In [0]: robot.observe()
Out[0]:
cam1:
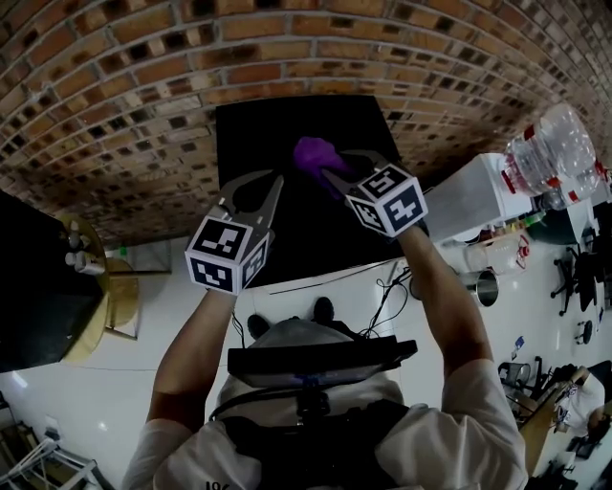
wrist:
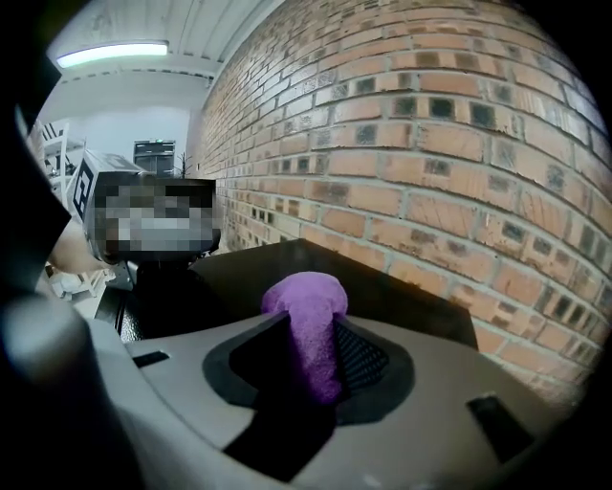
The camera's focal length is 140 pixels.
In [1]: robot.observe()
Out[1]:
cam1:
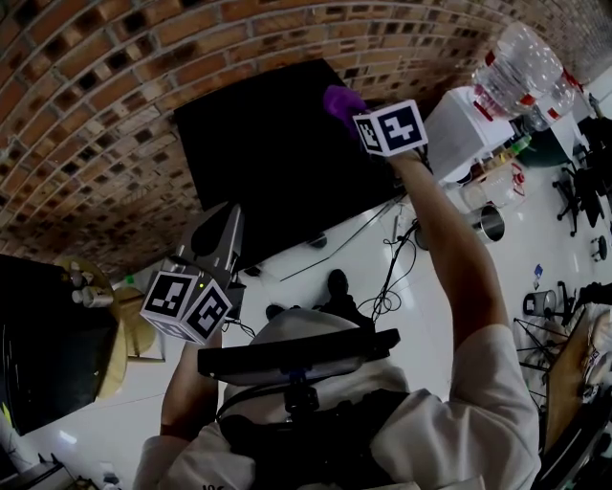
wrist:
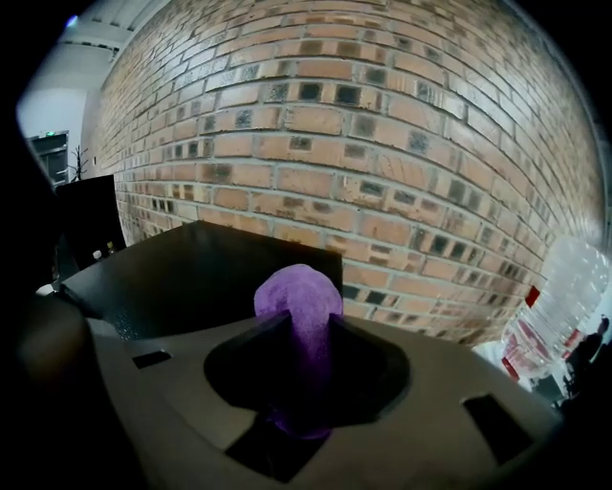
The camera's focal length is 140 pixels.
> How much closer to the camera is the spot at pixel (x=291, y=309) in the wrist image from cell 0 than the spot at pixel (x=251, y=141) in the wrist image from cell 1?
6.4in
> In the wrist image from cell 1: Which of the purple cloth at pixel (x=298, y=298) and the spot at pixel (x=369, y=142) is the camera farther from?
The spot at pixel (x=369, y=142)
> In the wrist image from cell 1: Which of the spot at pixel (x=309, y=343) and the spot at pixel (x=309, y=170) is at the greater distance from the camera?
The spot at pixel (x=309, y=170)
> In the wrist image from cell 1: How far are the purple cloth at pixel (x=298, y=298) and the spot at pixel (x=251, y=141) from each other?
Roughly 12.8in
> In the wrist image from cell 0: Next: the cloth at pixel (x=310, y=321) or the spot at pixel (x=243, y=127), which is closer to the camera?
The cloth at pixel (x=310, y=321)
